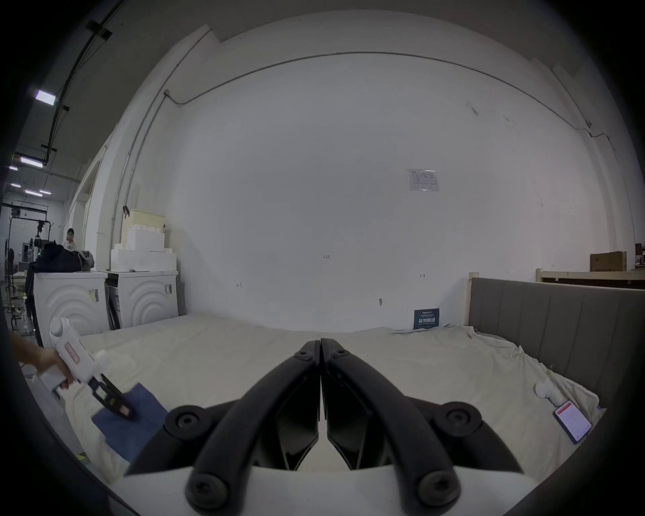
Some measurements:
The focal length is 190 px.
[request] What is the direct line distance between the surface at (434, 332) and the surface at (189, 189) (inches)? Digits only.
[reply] 89.1
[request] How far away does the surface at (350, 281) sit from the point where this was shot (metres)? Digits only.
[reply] 1.174
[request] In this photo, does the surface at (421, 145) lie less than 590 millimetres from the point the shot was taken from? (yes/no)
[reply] No.
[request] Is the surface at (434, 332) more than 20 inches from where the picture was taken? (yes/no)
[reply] Yes.
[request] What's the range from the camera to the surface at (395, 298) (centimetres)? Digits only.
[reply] 112.2
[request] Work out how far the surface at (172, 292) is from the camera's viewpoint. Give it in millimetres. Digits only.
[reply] 1233
